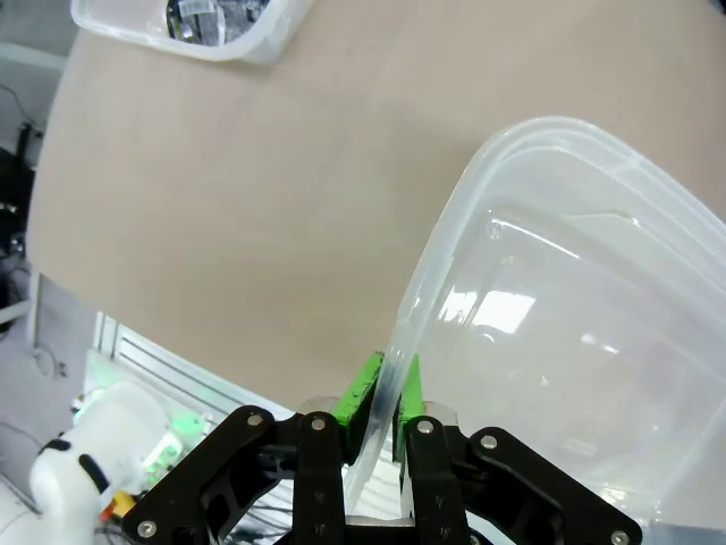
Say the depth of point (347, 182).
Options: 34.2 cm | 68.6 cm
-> 34.2 cm
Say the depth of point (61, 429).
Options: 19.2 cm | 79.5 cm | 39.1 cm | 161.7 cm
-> 161.7 cm
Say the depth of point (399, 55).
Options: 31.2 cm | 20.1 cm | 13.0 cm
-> 31.2 cm
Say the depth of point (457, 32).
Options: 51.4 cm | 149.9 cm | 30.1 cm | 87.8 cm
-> 30.1 cm
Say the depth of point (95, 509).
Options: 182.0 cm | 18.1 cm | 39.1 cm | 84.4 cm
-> 39.1 cm
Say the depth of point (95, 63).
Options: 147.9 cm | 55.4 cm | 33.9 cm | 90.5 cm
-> 33.9 cm
